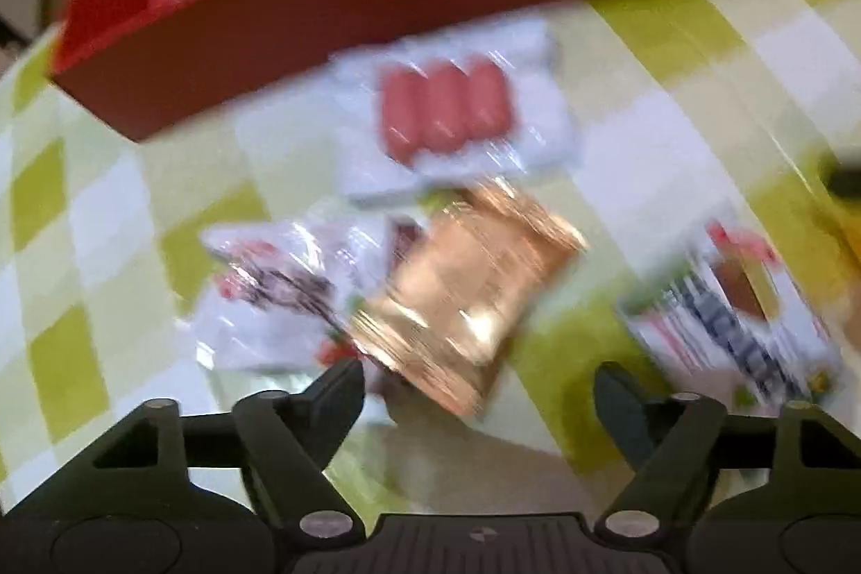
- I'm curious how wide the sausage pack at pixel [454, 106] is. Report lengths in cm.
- For the sausage pack at pixel [454, 106], the width is 8.8 cm.
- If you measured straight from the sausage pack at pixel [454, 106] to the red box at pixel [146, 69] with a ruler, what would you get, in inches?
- The distance of the sausage pack at pixel [454, 106] from the red box at pixel [146, 69] is about 5.2 in.
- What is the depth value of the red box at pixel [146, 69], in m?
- Seen from the camera, the red box at pixel [146, 69] lies at a depth of 0.174 m.
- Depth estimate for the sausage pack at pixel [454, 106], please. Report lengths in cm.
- Relative to the camera, the sausage pack at pixel [454, 106] sits at a depth of 18.7 cm.
